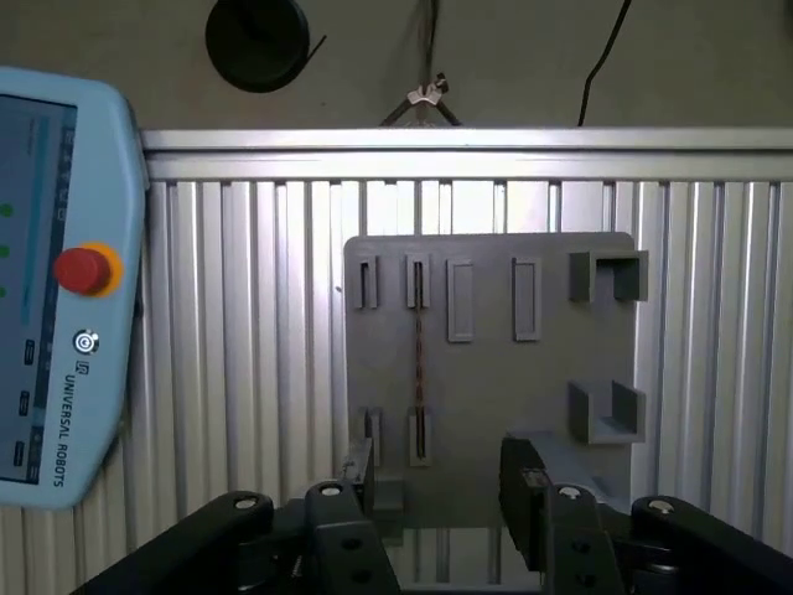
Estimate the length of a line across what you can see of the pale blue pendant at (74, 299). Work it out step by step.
Actual size ≈ 28.9 cm
Opposite edges: (74, 78), (74, 503)
Size in pixels = 503 - 78 = 425 px
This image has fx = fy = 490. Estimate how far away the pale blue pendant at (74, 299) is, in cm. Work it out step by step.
Distance = focal length · actual size / size in pixels = 490 · 28.9 / 425 = 33.3 cm
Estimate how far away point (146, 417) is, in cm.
36.4
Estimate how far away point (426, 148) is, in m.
0.352
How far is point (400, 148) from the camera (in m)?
0.352
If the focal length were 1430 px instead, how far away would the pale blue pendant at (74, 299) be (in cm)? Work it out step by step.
Distance = focal length · actual size / size in pixels = 1430 · 28.9 / 425 = 97.2 cm
